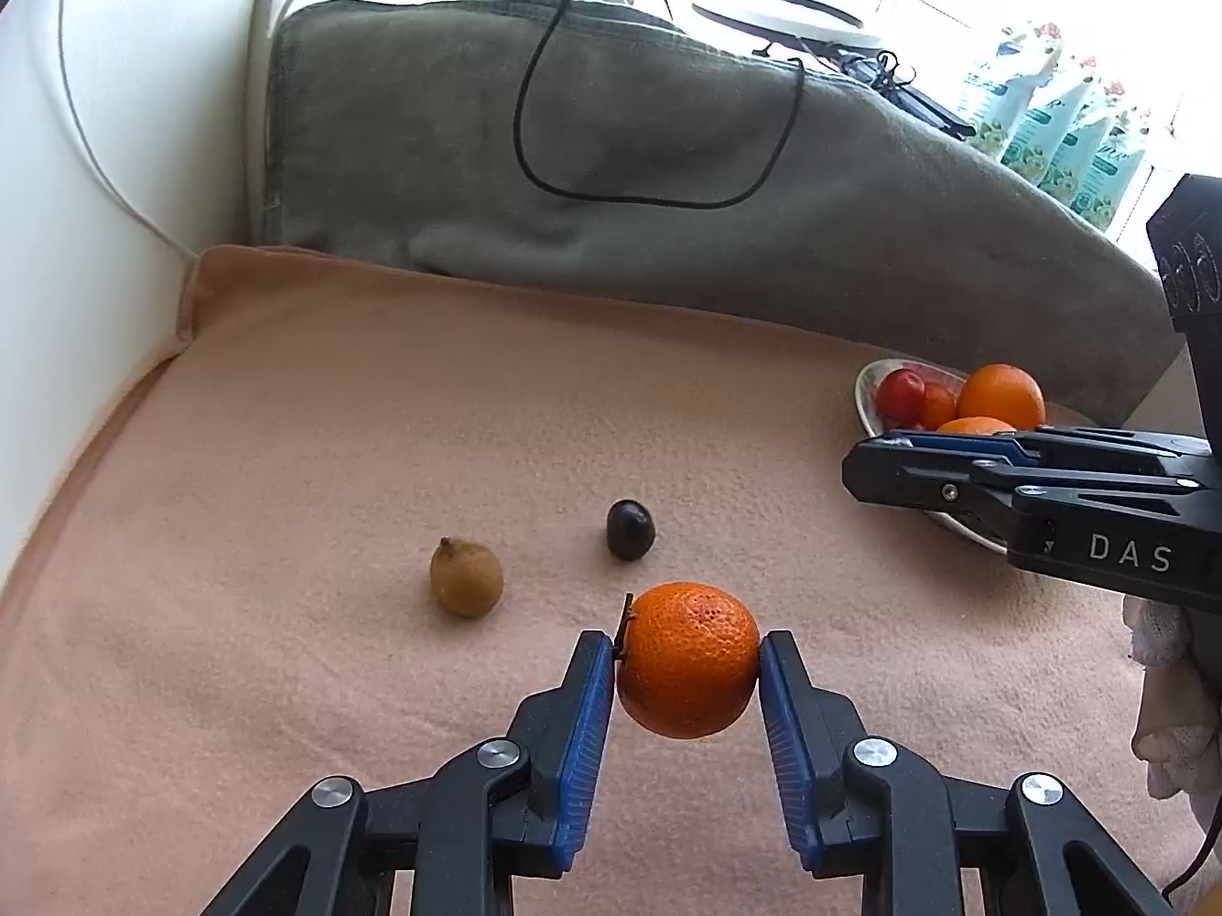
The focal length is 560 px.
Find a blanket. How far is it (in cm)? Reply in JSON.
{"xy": [330, 442], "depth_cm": 22.3}
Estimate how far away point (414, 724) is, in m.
0.155
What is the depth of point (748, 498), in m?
0.272
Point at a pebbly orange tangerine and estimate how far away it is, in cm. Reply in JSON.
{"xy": [687, 661], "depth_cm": 11.1}
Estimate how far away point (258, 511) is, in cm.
18.7
